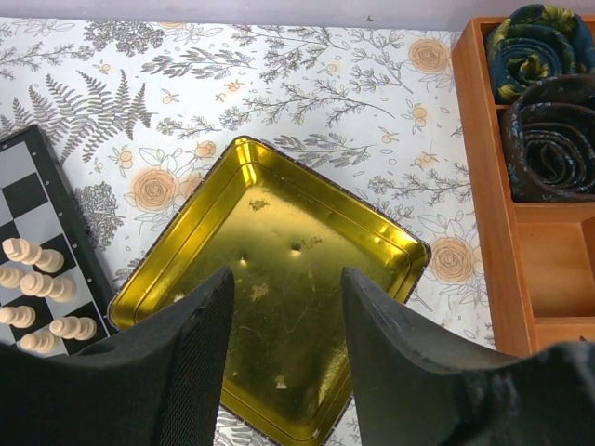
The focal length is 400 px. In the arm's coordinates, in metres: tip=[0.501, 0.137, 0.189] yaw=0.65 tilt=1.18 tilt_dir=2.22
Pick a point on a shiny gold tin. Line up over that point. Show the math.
Shiny gold tin: at (268, 222)
Going straight down, the gripper lands at: (292, 317)
Gap right in the picture ≈ -0.020 m
Gap up in the picture ≈ 0.078 m
Picture right, in the arm's axes = (cos(yaw), sin(yaw)) = (cos(0.65), sin(0.65)) = (0.796, 0.605)
Picture up, in the arm's axes = (-sin(yaw), cos(yaw)) = (-0.605, 0.796)
Move = gap right × picture right + gap up × picture up = -0.020 × (0.796, 0.605) + 0.078 × (-0.605, 0.796) = (-0.063, 0.050) m
Target = tip + move = (0.501, 0.137) + (-0.063, 0.050) = (0.438, 0.187) m
Length of the move = √((-0.063)² + 0.050²) = 0.080 m
Lined up before moving (within 0.02 m)? 0.080 ≥ 0.02, so no
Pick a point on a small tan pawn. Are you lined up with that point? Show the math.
Small tan pawn: at (16, 316)
Going straight down, the gripper lands at: (292, 317)
Gap right in the picture ≈ -0.200 m
Gap up in the picture ≈ -0.002 m
Picture right, in the arm's axes = (cos(yaw), sin(yaw)) = (cos(0.65), sin(0.65)) = (0.796, 0.605)
Picture up, in the arm's axes = (-sin(yaw), cos(yaw)) = (-0.605, 0.796)
Move = gap right × picture right + gap up × picture up = -0.200 × (0.796, 0.605) + (-0.002) × (-0.605, 0.796) = (-0.158, -0.123) m
Target = tip + move = (0.501, 0.137) + (-0.158, -0.123) = (0.343, 0.014) m
Length of the move = √((-0.158)² + (-0.123)²) = 0.200 m
Lined up (within 0.02 m)? 0.200 ≥ 0.02, so no
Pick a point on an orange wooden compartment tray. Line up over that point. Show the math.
Orange wooden compartment tray: at (583, 257)
Going straight down, the gripper lands at: (292, 317)
Gap right in the picture ≈ 0.243 m
Gap up in the picture ≈ 0.047 m
Picture right, in the arm's axes = (cos(yaw), sin(yaw)) = (cos(0.65), sin(0.65)) = (0.796, 0.605)
Picture up, in the arm's axes = (-sin(yaw), cos(yaw)) = (-0.605, 0.796)
Move = gap right × picture right + gap up × picture up = 0.243 × (0.796, 0.605) + 0.047 × (-0.605, 0.796) = (0.165, 0.184) m
Target = tip + move = (0.501, 0.137) + (0.165, 0.184) = (0.666, 0.321) m
Length of the move = √(0.165² + 0.184²) = 0.247 m
Lined up before moving (within 0.02 m)? 0.247 ≥ 0.02, so no
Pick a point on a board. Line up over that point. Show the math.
Board: at (6, 185)
Going straight down, the gripper lands at: (292, 317)
Gap right in the picture ≈ -0.242 m
Gap up in the picture ≈ 0.108 m
Picture right, in the arm's axes = (cos(yaw), sin(yaw)) = (cos(0.65), sin(0.65)) = (0.796, 0.605)
Picture up, in the arm's axes = (-sin(yaw), cos(yaw)) = (-0.605, 0.796)
Move = gap right × picture right + gap up × picture up = -0.242 × (0.796, 0.605) + 0.108 × (-0.605, 0.796) = (-0.258, -0.060) m
Target = tip + move = (0.501, 0.137) + (-0.258, -0.060) = (0.243, 0.077) m
Length of the move = √((-0.258)² + (-0.060)²) = 0.265 m
Lined up before moving (within 0.02 m)? 0.265 ≥ 0.02, so no
